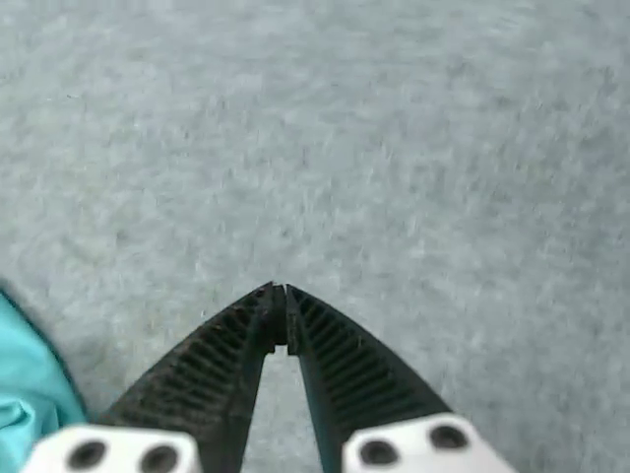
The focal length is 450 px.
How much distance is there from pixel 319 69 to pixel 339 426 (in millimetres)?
214

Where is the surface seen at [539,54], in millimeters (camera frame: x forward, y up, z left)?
(249, 97, -128)

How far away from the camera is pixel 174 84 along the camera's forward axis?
10.18 inches

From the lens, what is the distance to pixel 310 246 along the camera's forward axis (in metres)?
0.26

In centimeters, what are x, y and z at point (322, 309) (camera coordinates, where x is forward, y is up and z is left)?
(11.9, -2.1, -0.3)

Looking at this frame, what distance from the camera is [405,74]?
25.3 cm

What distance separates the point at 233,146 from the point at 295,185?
0.140 feet

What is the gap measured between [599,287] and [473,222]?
0.266 ft

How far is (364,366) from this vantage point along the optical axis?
97mm

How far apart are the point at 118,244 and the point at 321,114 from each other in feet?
0.47

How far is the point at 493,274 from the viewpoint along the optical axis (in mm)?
259

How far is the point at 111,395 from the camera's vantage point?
0.28 m

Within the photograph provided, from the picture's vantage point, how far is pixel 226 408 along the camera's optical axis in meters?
0.09

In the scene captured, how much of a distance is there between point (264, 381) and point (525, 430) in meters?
0.16

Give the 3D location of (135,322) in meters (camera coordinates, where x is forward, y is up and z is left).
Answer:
(0.270, -0.056, 0.105)

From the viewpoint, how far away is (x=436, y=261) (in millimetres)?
260

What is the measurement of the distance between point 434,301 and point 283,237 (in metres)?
0.10

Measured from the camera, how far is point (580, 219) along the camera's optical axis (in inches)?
10.02
